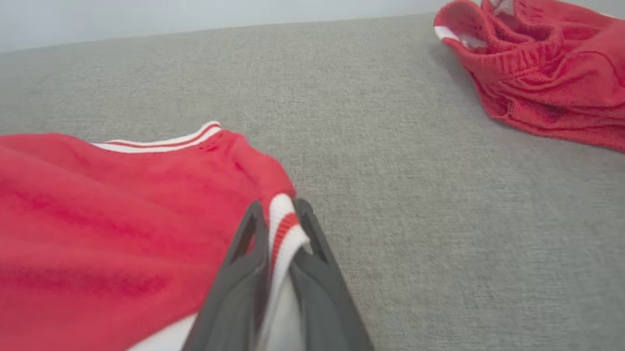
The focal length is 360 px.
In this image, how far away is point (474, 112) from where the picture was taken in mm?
240

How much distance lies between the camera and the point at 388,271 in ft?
0.53

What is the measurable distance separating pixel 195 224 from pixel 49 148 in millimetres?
107

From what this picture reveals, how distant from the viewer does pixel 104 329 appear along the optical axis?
0.13 metres

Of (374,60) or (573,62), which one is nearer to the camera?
(573,62)

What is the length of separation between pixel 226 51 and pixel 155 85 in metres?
0.07

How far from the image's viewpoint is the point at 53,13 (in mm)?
496

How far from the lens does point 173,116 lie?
24.6cm

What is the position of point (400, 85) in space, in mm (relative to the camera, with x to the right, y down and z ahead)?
(64, -65, 264)

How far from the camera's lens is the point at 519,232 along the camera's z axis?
0.578ft

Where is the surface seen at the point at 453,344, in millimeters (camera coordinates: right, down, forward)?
(58, 69, 141)

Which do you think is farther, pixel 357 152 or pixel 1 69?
pixel 1 69

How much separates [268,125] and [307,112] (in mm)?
29

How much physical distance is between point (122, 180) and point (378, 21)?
0.970ft

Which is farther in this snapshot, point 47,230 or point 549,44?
point 549,44

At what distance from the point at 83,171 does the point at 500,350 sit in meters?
0.22

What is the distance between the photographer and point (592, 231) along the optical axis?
6.97 inches

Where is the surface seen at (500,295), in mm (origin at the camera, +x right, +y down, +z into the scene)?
(82, 53, 154)

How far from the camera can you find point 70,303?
0.476 ft

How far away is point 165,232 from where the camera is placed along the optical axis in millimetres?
163

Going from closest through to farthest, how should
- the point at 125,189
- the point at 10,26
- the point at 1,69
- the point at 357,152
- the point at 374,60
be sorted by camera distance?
the point at 125,189
the point at 357,152
the point at 374,60
the point at 1,69
the point at 10,26

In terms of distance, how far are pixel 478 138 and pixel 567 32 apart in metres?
0.10

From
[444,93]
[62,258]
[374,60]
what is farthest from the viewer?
[374,60]
